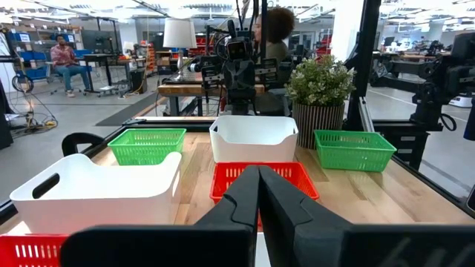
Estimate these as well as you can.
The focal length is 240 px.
Tell me whether the red basket at [30, 249] is above or below the gripper axis in the wrist view, and how far. -> Down 146 mm
Give the horizontal offset in the image from the fingertips to the red basket at [30, 249]. -> Left 232 mm
The gripper must shift which way to line up with the white basket at [268, 144], left or right? -> Right
